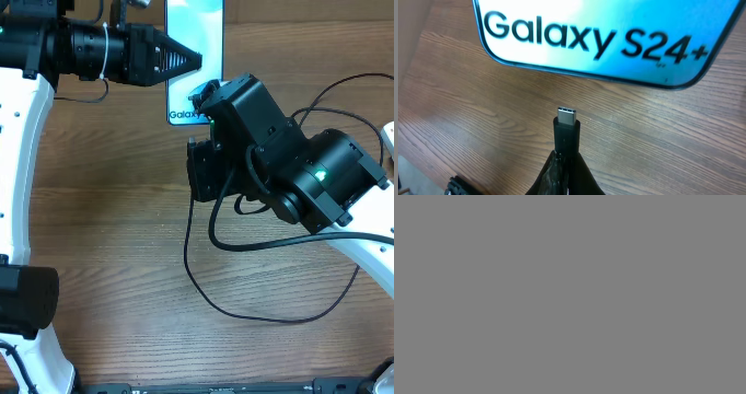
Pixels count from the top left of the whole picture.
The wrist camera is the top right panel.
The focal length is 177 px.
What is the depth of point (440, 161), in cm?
52.1
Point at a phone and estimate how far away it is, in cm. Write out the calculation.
Location: (577, 22)
Edge pixels: (482, 45), (722, 45)
Size in the image = 722 − 482 = 240 px
Actual size ≈ 7.3 cm
Distance = focal length × actual size ÷ size in the image = 177 × 7.3 ÷ 240 = 5.4 cm
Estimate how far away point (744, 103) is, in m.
0.29
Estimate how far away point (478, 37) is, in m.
0.53
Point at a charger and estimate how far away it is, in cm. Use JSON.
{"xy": [567, 115], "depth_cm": 8.2}
